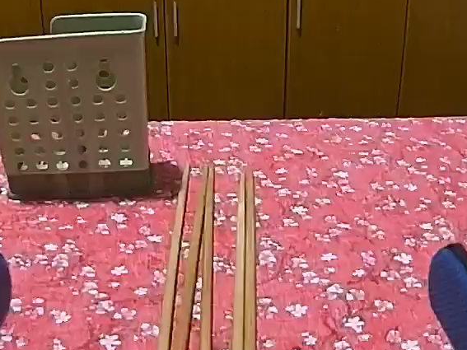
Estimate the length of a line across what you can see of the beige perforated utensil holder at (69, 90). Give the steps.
True size ≈ 15.5 cm
Edges: (61, 15), (67, 197)
Apparent size = √((67 - 61)² + (197 - 15)²) = 182 px
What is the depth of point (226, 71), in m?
1.59
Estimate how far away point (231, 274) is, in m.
0.33
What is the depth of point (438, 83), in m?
1.70
